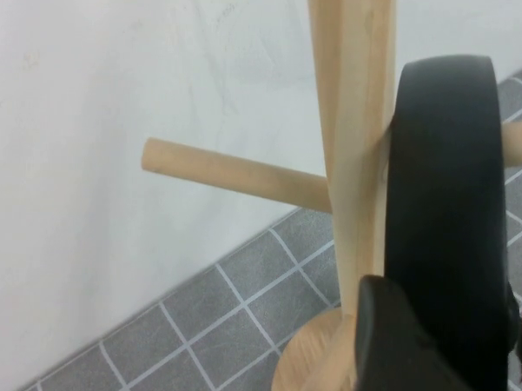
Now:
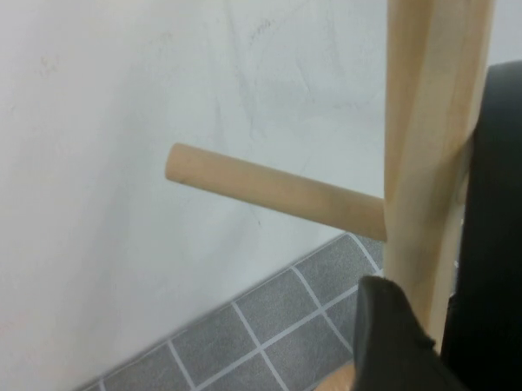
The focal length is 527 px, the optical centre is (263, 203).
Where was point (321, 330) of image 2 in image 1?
[298, 285]
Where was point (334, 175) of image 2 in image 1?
[304, 143]
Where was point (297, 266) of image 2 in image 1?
[274, 228]
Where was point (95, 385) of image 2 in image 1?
[96, 346]
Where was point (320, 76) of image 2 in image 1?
[284, 51]
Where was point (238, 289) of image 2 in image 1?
[221, 252]
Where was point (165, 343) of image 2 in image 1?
[157, 305]
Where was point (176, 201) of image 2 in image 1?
[158, 176]
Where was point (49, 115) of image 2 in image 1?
[34, 105]
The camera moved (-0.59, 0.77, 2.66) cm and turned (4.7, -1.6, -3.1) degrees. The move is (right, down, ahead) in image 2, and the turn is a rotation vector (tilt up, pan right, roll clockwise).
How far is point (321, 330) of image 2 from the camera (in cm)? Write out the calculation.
Same point in image 1: (298, 285)
Lens distortion: small
With the camera's turn undone = (298, 285) rotated by (-4.7, 1.6, 3.1) degrees = (308, 332)
Parallax in x = 308 − 321 = -13 px
Pixels from centre = 308 − 263 = 45 px
Depth = (focal length × move right − pixels from centre × move ahead) ÷ parallax = (527 × (-0.59) − 45 × 2.66) ÷ (-13) = (-310.93 − 119.7) ÷ (-13) = -430.63 ÷ (-13) = 33.1 cm
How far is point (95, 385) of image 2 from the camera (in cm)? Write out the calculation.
Same point in image 1: (96, 346)
Lens distortion: small
With the camera's turn undone = (96, 346) rotated by (-4.7, 1.6, 3.1) degrees = (99, 383)
Parallax in x = 99 − 95 = 4 px, too small to triangulate
Depth by eye ≈ 32.8 cm
